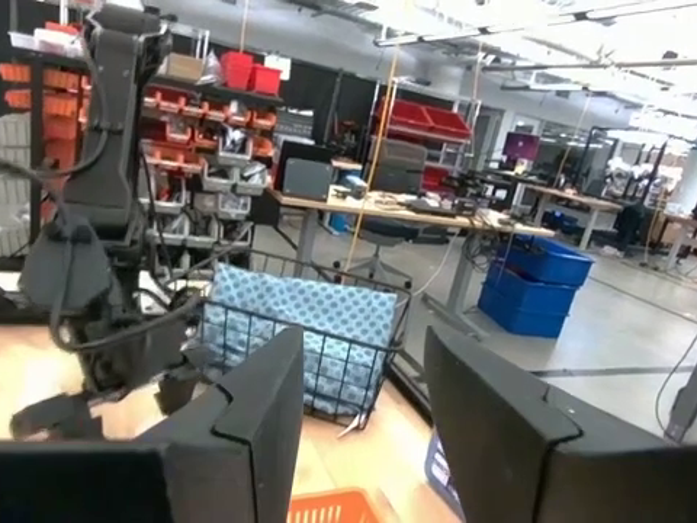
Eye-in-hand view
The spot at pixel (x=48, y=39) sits 2.15m from the camera.
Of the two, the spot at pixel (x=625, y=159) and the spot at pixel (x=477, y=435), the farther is the spot at pixel (x=625, y=159).
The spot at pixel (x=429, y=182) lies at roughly 3.94m from the camera.
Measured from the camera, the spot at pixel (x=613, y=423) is 0.06m away.
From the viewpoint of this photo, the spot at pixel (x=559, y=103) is 5.50m away.
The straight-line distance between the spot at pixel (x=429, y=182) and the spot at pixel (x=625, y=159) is 2.93m.
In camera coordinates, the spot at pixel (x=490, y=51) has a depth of 5.31m.
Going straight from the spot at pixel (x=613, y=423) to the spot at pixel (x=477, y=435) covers 0.02m.
